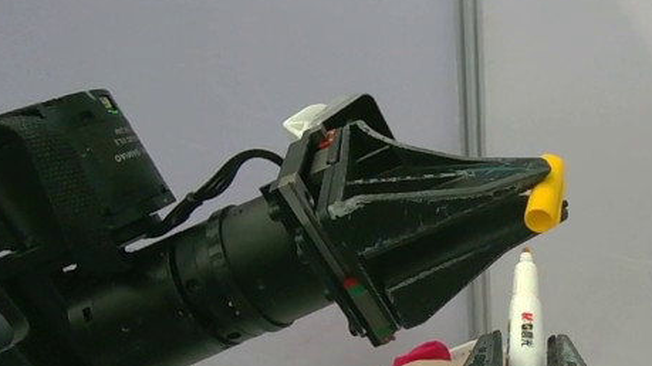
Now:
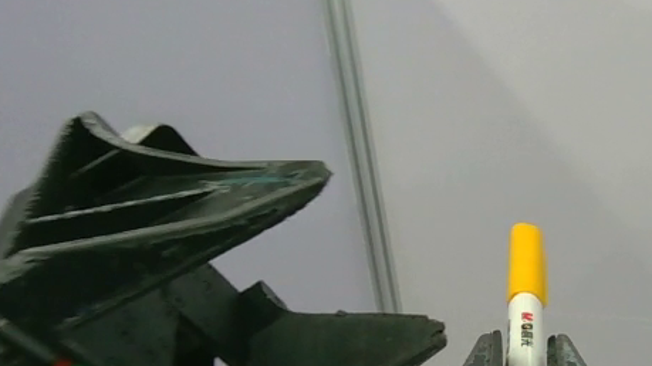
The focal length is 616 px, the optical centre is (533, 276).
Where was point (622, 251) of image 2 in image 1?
out of view
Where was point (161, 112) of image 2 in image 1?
[289, 10]
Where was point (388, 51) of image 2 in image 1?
out of view
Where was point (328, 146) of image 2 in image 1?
[439, 66]
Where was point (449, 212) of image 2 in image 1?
[549, 148]
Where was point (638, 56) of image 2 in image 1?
out of view
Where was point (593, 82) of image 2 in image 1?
out of view
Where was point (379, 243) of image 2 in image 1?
hidden
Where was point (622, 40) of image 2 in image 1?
out of view
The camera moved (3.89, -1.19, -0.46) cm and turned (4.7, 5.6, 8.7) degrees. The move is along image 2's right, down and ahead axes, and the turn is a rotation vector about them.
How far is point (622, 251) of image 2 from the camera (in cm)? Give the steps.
Match in image 1: out of view, so can't triangulate
Depth by eye ≈ 79.6 cm
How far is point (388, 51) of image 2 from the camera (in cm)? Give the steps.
Match in image 1: out of view, so can't triangulate
Depth by eye ≈ 90.9 cm
